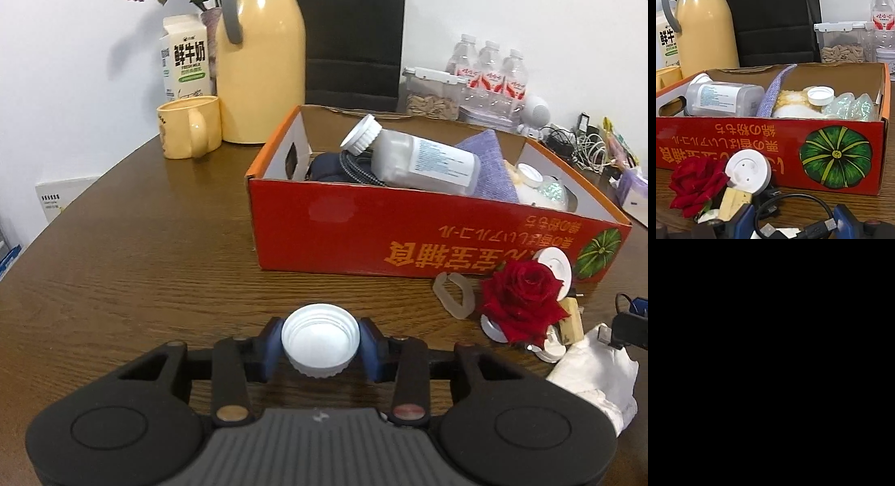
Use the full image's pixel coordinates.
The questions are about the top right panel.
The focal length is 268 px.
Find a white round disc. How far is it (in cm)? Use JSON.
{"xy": [748, 169], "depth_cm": 22.1}
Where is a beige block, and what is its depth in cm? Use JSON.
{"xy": [733, 200], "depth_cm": 19.5}
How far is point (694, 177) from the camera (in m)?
0.206
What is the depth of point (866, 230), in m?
0.096
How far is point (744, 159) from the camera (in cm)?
22.6
